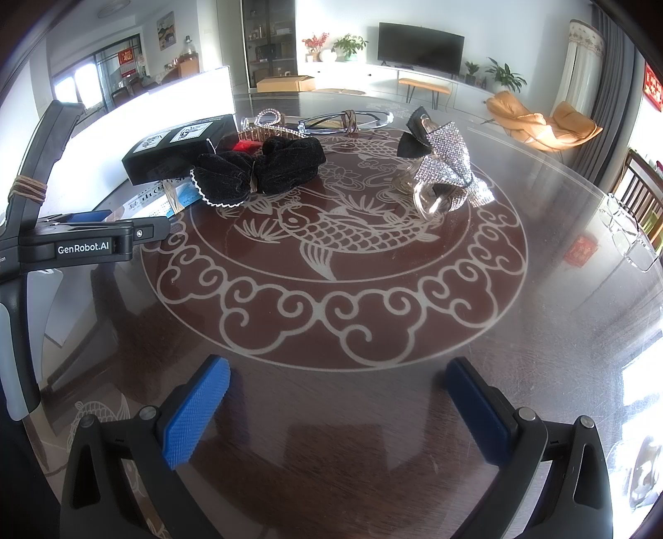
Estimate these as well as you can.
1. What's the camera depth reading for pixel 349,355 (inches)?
It's about 4.9in away.
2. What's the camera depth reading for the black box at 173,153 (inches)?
It's about 6.7in away.
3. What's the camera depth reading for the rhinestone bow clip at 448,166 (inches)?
It's about 5.7in away.
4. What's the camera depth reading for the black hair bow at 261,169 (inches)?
It's about 6.9in away.
